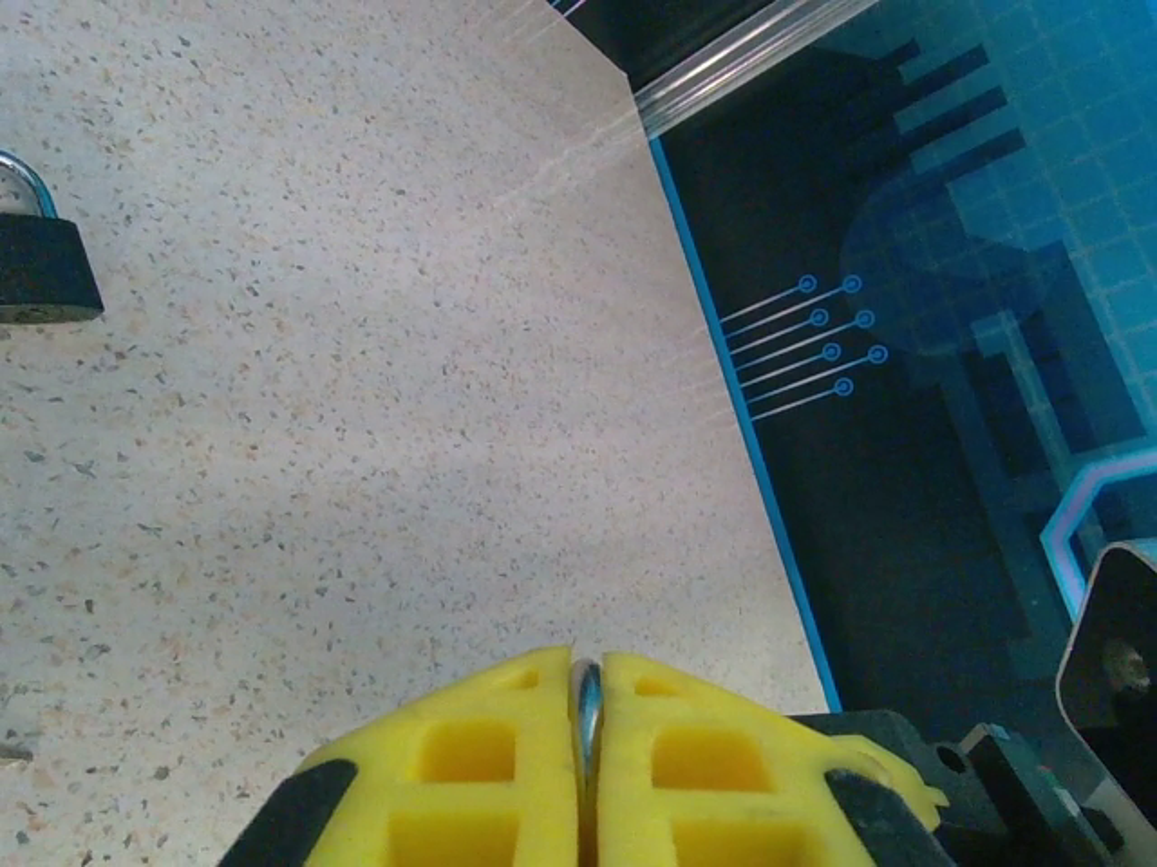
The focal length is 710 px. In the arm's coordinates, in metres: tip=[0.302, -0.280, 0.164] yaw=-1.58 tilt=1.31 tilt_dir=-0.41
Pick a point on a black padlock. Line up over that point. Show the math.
Black padlock: at (46, 271)
Where the gripper would land: (61, 788)
Offset right in the picture ≈ -0.060 m
Offset up in the picture ≈ 0.119 m
Picture right, in the arm's axes = (cos(yaw), sin(yaw)) = (cos(-1.58), sin(-1.58)) = (-0.009, -1.000)
Picture up, in the arm's axes = (-sin(yaw), cos(yaw)) = (1.000, -0.009)
Move = offset right * picture right + offset up * picture up = -0.060 * (-0.009, -1.000) + 0.119 * (1.000, -0.009) = (0.120, 0.059) m
New position = tip + move = (0.302, -0.280) + (0.120, 0.059) = (0.422, -0.221) m
Length of the move = sqrt(0.120^2 + 0.059^2) = 0.134 m
Lined up before the move (within 0.02 m)? 0.134 >= 0.02, so no
